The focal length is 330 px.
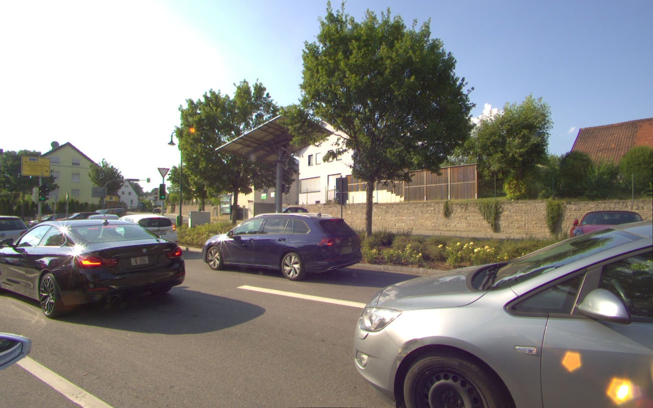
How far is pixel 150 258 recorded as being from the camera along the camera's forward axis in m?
5.29

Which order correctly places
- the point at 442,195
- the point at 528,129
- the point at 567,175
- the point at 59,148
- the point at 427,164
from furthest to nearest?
the point at 59,148 > the point at 442,195 > the point at 528,129 > the point at 567,175 > the point at 427,164

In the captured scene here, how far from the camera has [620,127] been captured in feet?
114

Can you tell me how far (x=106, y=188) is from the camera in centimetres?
5016

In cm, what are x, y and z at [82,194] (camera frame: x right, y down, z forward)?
(-4412, -273, 6028)

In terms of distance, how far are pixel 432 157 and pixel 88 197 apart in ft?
225

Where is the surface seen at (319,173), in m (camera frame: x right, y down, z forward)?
(-0.97, -4.43, 41.56)

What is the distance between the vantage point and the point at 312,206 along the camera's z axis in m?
34.7

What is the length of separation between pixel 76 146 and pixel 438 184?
6390cm

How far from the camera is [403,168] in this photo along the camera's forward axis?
437 inches

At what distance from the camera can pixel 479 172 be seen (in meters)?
25.8

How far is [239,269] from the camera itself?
8835mm

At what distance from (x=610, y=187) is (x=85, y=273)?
75.8ft

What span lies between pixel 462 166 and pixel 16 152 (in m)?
52.8

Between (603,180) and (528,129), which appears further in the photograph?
(528,129)

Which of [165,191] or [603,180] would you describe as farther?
[165,191]

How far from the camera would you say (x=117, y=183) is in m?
54.0

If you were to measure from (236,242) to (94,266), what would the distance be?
3.84m

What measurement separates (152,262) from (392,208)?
2317cm

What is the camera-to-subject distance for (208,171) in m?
16.8

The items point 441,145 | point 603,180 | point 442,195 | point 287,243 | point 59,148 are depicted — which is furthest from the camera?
point 59,148

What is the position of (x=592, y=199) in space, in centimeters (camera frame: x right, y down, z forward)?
(1465, -59, 1838)

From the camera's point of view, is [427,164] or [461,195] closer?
[427,164]
